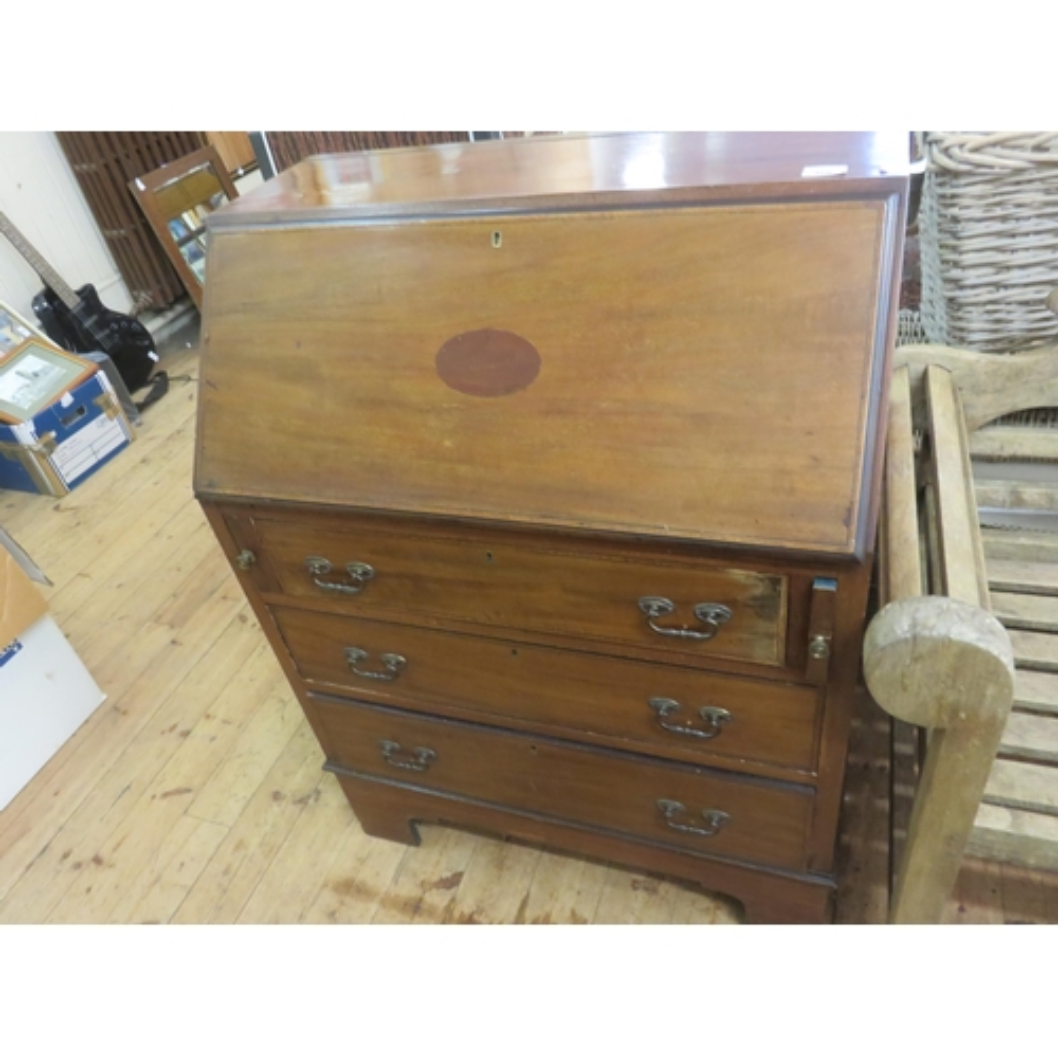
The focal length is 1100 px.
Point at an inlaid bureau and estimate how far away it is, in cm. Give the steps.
Location: (570, 483)
Endpoints: (455, 147), (754, 921)
Apparent size = sqrt((754 - 455)^2 + (921 - 147)^2) = 830 px
Real size ≈ 95.3 cm
Depth = focal length * real size / apparent size = 1100 * 95.3 / 830 = 126.3 cm
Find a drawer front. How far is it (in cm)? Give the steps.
Location: (557, 688)
Endpoints: (286, 642), (815, 735)
Apparent size = sqrt((815 - 286)^2 + (735 - 642)^2) = 537 px
Real size ≈ 68.4 cm
Depth = focal length * real size / apparent size = 1100 * 68.4 / 537 = 140.1 cm
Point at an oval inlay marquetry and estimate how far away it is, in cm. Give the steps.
Location: (487, 362)
Endpoints: (436, 362), (538, 362)
Apparent size = 538 - 436 = 102 px
Real size ≈ 11.3 cm
Depth = focal length * real size / apparent size = 1100 * 11.3 / 102 = 121.9 cm
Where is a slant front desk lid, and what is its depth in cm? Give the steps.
Location: (563, 337)
Endpoints: (208, 343), (887, 331)
Apparent size = sqrt((887 - 208)^2 + (343 - 331)^2) = 679 px
Real size ≈ 74.5 cm
Depth = focal length * real size / apparent size = 1100 * 74.5 / 679 = 120.7 cm
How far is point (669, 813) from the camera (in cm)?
147.7
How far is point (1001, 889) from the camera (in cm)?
162.0
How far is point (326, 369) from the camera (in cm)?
128.7
